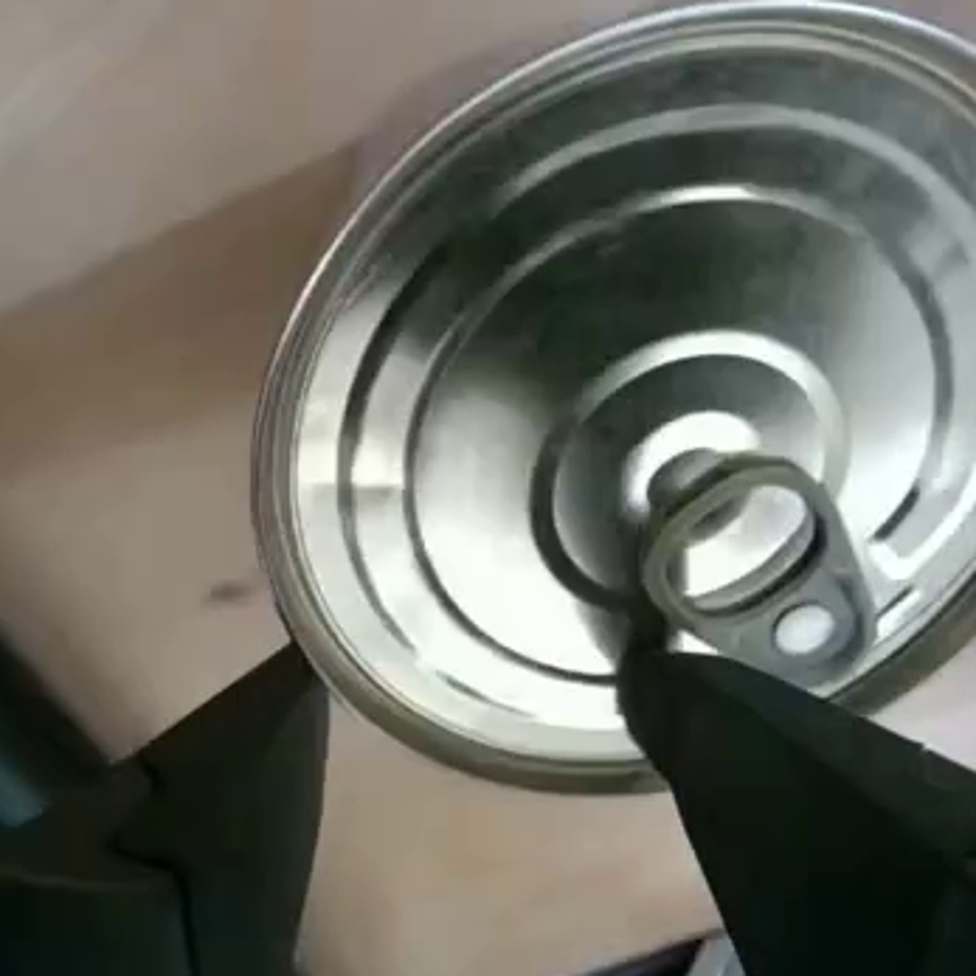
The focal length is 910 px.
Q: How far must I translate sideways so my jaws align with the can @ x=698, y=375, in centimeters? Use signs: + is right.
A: +2.2
